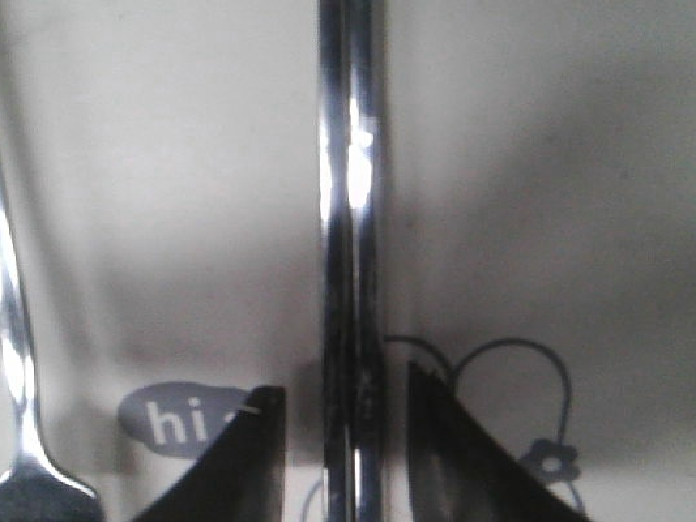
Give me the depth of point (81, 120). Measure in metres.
0.109 m
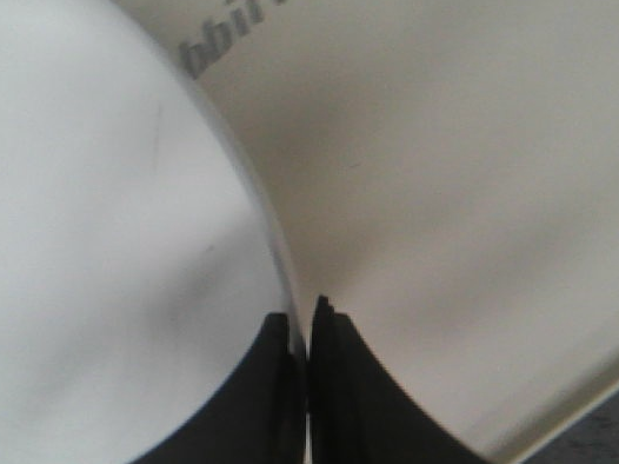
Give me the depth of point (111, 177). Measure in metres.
0.159 m
